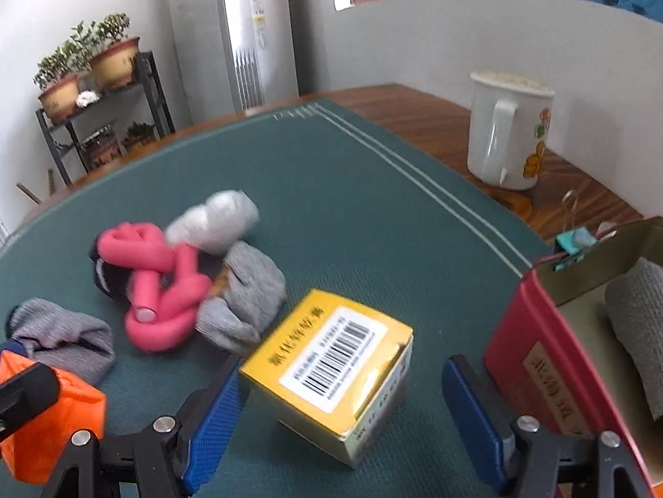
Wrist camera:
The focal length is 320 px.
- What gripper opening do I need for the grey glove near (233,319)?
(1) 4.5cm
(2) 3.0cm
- (2)
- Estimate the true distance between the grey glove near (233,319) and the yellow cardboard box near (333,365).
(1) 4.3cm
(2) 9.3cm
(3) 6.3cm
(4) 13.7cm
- (3)
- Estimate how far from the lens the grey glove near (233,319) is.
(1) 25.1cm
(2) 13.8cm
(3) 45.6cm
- (2)
